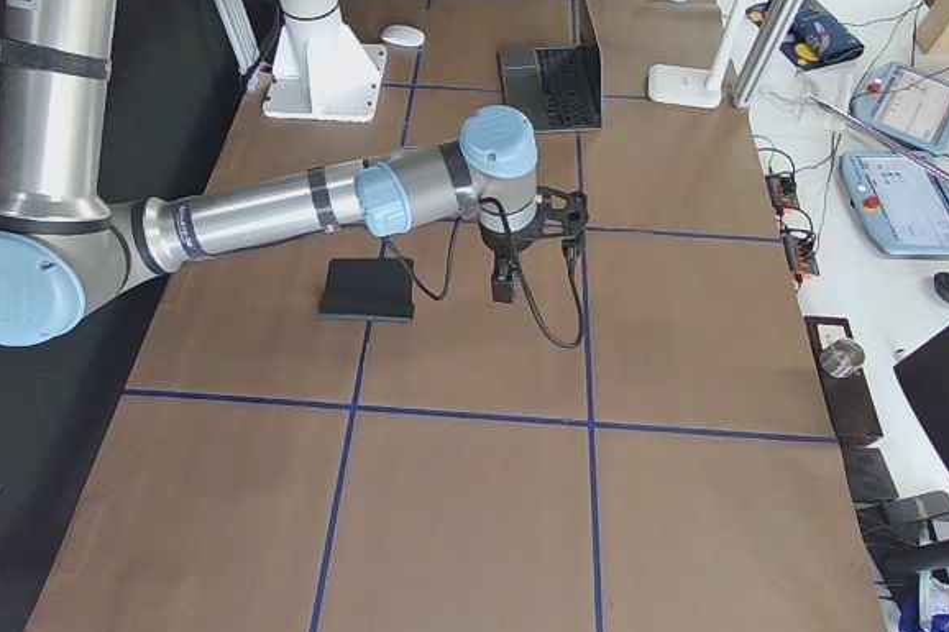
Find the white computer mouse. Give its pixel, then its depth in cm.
(403, 35), 156.5 cm
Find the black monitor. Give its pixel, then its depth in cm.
(946, 384), 91.0 cm
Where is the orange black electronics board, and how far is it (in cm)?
(800, 247), 128.9 cm
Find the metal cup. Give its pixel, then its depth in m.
(844, 357), 1.086 m
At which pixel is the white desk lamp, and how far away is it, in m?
(683, 86), 1.447 m
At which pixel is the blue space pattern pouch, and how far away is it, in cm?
(815, 35), 172.4 cm
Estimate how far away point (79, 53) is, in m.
0.558
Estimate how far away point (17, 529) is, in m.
0.946
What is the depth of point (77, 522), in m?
0.921
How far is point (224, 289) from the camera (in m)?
1.152
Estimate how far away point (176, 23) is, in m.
1.281
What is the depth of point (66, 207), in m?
0.577
